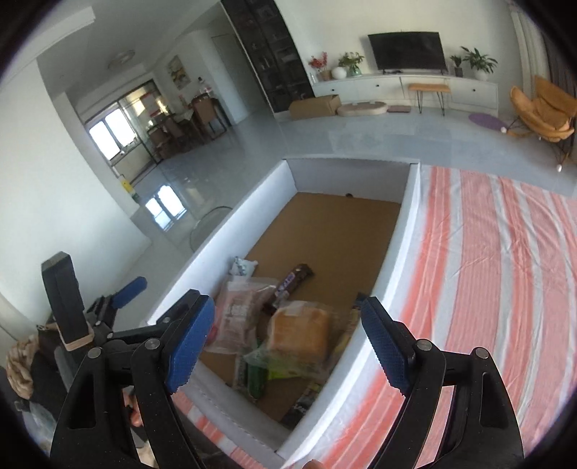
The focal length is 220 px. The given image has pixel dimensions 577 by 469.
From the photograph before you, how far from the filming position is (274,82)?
8.909ft

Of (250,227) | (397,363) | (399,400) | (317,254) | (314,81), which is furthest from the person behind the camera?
(314,81)

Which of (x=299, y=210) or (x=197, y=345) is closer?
(x=197, y=345)

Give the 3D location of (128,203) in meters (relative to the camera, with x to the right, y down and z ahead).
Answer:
(-2.053, -0.458, 2.359)

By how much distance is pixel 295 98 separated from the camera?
2778mm

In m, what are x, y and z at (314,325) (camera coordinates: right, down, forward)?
(0.035, 0.107, 0.255)

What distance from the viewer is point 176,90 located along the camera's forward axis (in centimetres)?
362.9

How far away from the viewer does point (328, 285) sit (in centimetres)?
35.7

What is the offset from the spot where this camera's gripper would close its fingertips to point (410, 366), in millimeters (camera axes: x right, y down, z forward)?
(46, 12, -65)

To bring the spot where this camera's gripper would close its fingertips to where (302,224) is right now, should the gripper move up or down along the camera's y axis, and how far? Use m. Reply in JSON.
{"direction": "up", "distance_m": 0.065}

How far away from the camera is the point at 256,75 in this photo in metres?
2.739

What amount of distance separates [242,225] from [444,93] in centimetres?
268.0

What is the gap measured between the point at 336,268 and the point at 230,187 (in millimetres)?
1896

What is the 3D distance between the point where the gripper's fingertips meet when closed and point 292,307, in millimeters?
163

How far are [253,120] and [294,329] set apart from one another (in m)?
4.213

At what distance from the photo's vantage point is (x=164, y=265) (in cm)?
163.3

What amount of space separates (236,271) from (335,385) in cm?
30.9

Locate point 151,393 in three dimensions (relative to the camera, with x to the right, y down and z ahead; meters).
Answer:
(-0.042, 0.049, 0.048)

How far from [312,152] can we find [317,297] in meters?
1.827

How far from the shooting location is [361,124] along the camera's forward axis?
2.006 meters

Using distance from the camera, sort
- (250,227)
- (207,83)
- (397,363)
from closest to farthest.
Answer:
(397,363), (250,227), (207,83)

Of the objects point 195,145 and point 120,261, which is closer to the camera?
point 120,261

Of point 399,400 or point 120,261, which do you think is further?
point 120,261

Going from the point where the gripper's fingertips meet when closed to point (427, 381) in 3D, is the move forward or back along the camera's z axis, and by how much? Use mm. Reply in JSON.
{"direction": "back", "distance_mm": 76}

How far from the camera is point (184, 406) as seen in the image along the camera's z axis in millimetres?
256

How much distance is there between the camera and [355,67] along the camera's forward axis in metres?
2.067

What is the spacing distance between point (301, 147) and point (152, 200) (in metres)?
2.255
